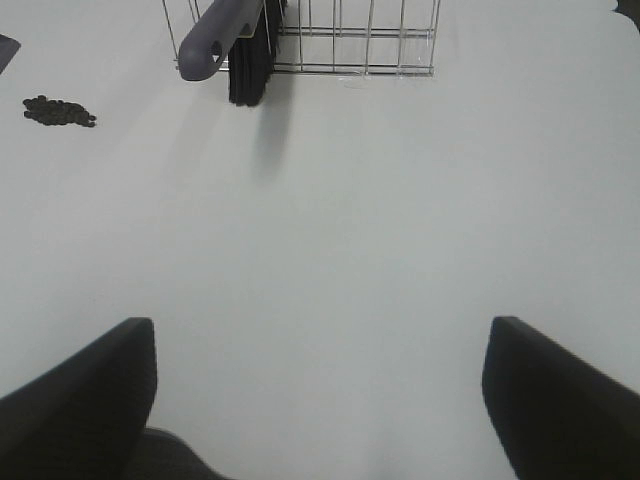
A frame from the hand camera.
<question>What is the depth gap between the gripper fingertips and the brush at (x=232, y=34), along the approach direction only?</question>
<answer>36.0 cm</answer>
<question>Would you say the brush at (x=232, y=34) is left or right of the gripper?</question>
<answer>left</answer>
